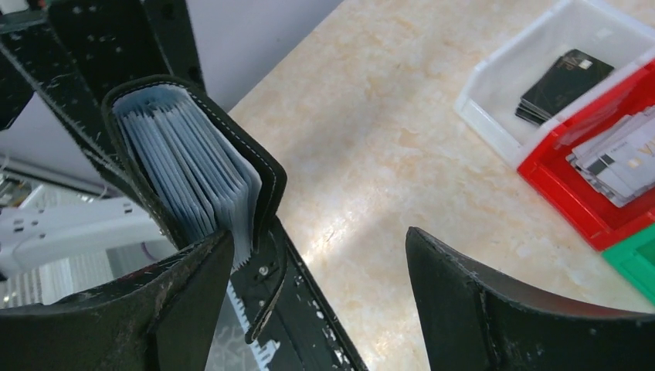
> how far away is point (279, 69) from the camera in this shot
Somewhere near 67.1 cm.
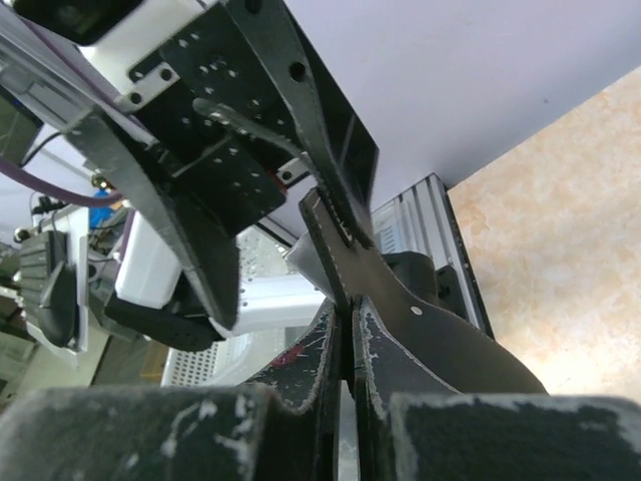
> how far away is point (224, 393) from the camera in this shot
Somewhere near 3.4 cm.
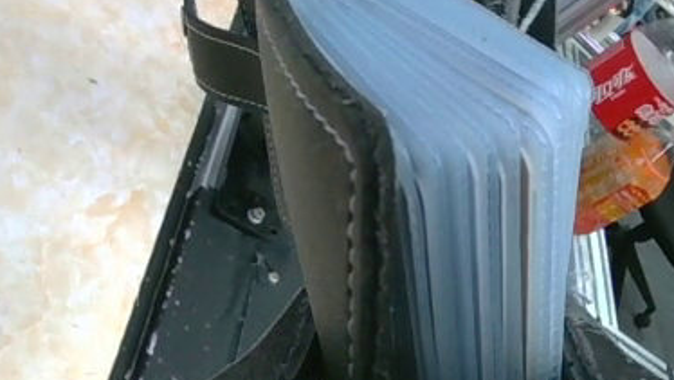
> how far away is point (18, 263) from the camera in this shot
Somewhere near 50.4 cm.
